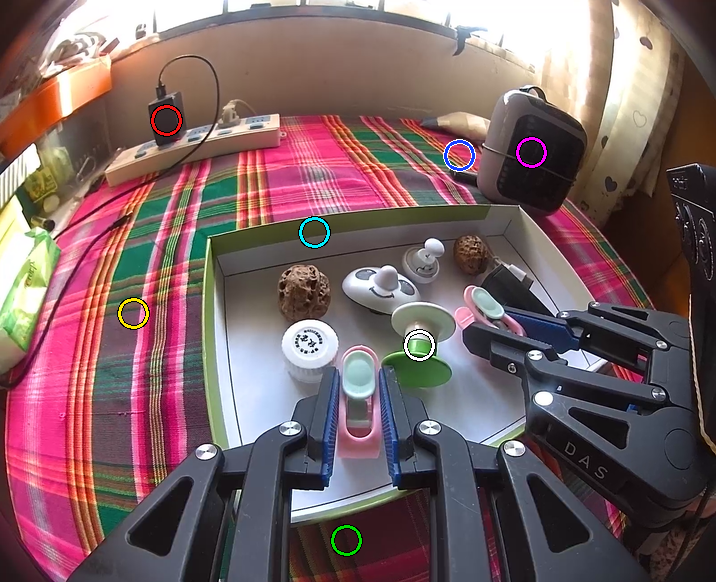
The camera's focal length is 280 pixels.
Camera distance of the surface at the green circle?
9 centimetres.
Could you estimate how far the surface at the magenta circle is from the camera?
21 centimetres.
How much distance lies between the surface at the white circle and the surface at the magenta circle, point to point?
23 centimetres.
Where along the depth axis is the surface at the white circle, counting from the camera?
12 centimetres.
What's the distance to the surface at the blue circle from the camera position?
35 centimetres.
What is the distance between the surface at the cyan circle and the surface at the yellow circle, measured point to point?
14 centimetres.
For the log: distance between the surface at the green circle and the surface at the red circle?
43 centimetres.
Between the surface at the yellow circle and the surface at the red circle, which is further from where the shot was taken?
The surface at the red circle.
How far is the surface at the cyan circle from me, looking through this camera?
16 centimetres.
